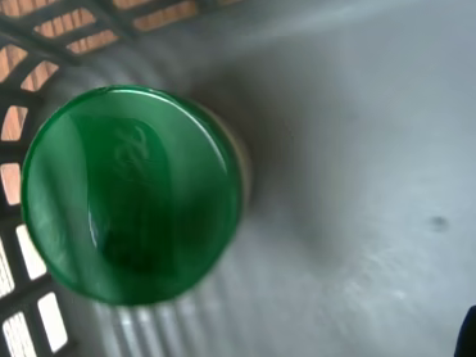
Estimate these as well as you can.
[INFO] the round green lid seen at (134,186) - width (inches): 2.6
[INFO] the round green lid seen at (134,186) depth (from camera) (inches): 4.7
